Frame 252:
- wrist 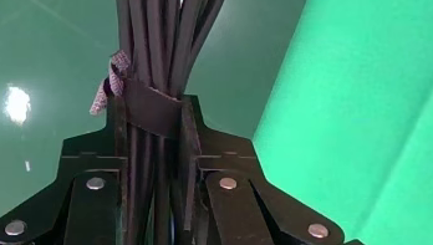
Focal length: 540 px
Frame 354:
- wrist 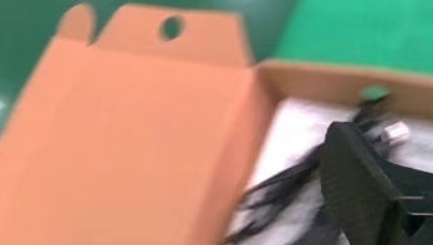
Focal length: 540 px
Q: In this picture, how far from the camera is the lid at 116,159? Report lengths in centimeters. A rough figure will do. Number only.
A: 49
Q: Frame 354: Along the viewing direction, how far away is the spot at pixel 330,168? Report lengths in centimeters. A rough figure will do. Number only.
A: 16
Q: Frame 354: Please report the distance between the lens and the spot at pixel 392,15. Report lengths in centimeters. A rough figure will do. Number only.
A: 48
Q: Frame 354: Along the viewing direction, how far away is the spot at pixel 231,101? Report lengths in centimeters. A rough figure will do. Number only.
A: 47
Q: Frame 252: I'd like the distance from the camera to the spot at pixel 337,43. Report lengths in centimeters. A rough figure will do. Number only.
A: 46
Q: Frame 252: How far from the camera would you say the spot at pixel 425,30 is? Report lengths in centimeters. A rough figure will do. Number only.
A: 42
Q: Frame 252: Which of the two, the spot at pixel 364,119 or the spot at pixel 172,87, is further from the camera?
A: spot at pixel 364,119
